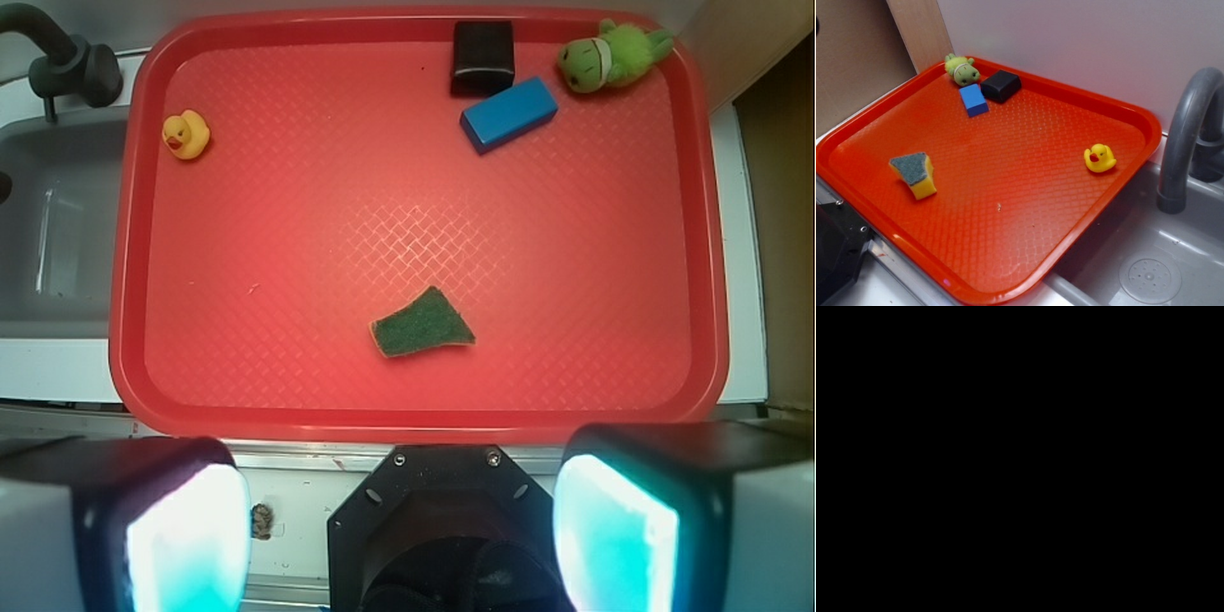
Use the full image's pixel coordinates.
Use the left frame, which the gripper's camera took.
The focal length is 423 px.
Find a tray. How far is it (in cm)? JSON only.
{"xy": [319, 217], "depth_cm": 30.5}
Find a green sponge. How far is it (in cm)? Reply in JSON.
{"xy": [421, 322], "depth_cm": 26.1}
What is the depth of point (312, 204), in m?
0.307
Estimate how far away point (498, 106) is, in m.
0.297
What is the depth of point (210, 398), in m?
0.297
